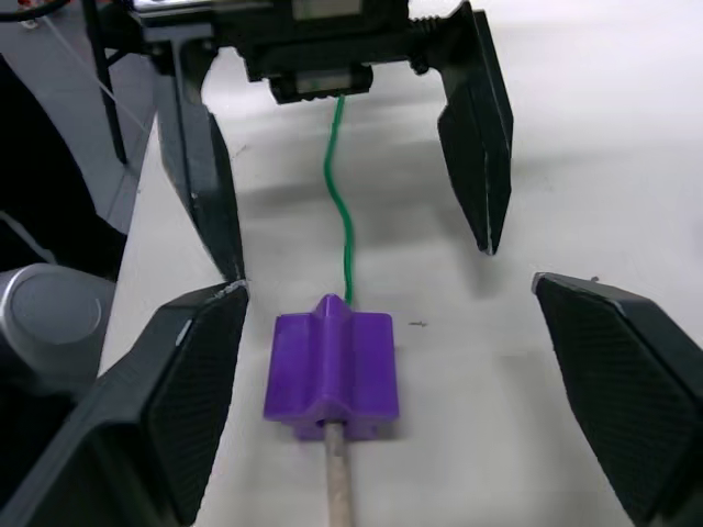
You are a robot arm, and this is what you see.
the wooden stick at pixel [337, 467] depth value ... 4 inches
